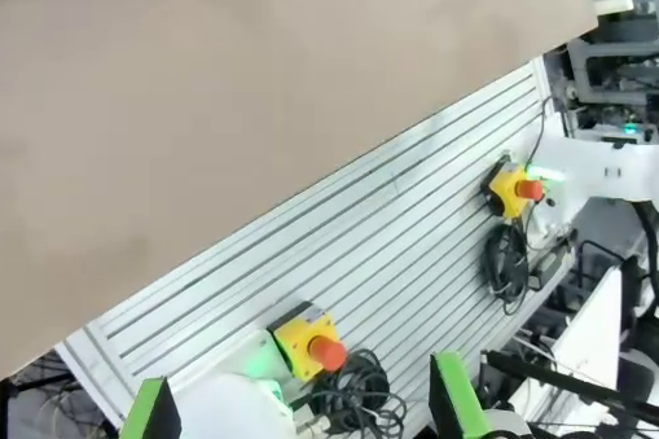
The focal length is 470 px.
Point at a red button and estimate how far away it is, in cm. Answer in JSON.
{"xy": [324, 350], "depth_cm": 58.7}
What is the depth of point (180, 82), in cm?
37.9
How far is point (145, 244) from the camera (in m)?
0.39
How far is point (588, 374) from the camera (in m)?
1.12
